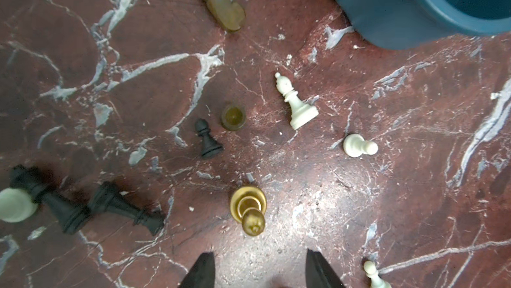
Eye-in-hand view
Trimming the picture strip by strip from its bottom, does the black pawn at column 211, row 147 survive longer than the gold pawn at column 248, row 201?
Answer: Yes.
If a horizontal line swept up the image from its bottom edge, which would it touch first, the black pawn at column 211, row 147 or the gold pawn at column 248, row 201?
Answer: The gold pawn.
